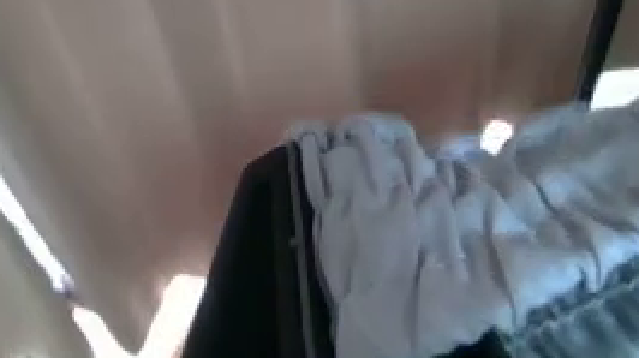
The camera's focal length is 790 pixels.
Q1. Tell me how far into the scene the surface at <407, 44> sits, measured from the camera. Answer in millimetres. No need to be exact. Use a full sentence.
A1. Relative to the camera, the surface at <407, 44> sits at a depth of 925 mm.

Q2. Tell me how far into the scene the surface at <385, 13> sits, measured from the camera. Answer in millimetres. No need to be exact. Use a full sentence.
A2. Relative to the camera, the surface at <385, 13> sits at a depth of 872 mm.

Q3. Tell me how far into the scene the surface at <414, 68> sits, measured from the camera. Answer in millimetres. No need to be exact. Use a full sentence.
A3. Relative to the camera, the surface at <414, 68> sits at a depth of 959 mm.

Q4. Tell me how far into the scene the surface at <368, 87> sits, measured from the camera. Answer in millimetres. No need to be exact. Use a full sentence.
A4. Relative to the camera, the surface at <368, 87> sits at a depth of 943 mm.

